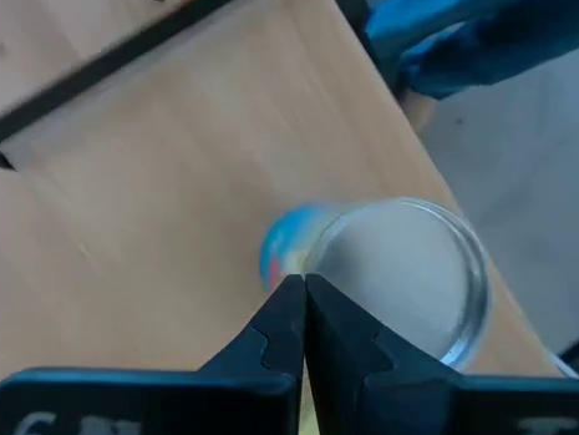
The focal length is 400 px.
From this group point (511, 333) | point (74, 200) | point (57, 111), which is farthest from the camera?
point (511, 333)

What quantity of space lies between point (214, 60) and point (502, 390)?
0.217 metres

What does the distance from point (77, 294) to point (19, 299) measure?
48mm

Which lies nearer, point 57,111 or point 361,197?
point 57,111

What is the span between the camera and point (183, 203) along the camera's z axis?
0.710ft

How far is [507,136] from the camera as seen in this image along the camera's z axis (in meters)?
1.349

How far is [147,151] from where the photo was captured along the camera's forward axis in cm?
21.1

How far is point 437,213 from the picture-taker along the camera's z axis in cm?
15.1

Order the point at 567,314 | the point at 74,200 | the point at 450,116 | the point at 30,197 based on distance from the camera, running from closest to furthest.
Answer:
the point at 74,200, the point at 30,197, the point at 450,116, the point at 567,314

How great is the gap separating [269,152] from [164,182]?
0.060 metres

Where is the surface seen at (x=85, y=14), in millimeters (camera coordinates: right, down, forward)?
(-178, -177, 339)

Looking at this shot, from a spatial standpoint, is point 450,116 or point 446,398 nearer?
point 446,398

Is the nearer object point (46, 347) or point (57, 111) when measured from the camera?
point (57, 111)

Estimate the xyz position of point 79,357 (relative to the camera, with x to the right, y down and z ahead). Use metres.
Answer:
(-0.186, 0.123, 0.341)

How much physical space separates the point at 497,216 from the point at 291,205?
4.267 ft

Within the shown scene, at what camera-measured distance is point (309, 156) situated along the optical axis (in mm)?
233

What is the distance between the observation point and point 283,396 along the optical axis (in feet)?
0.115

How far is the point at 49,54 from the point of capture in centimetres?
33.2

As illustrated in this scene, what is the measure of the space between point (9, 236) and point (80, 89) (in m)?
0.223

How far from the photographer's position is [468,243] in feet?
0.498

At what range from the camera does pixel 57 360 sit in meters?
0.338

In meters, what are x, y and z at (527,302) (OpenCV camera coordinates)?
(0.786, 0.281, 1.377)

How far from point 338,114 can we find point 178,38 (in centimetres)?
9.7
